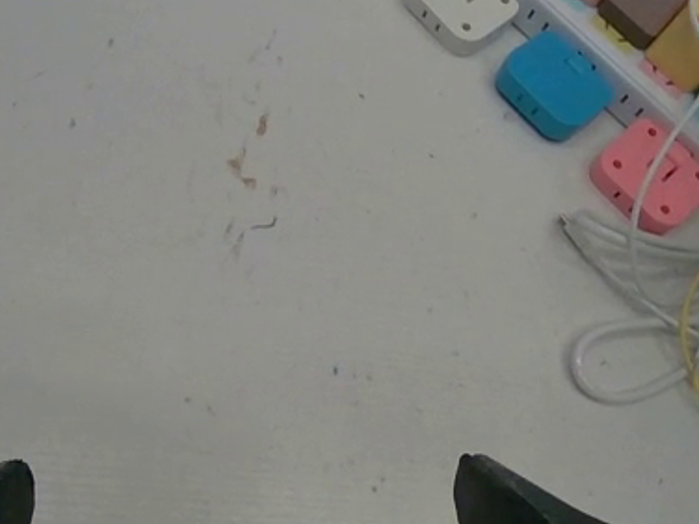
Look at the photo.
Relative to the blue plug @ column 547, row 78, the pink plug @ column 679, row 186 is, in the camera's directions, 8 centimeters right, 7 centimeters down and 1 centimeter back.
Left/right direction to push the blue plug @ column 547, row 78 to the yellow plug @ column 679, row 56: right.
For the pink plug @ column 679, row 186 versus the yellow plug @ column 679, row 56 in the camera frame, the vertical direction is down.
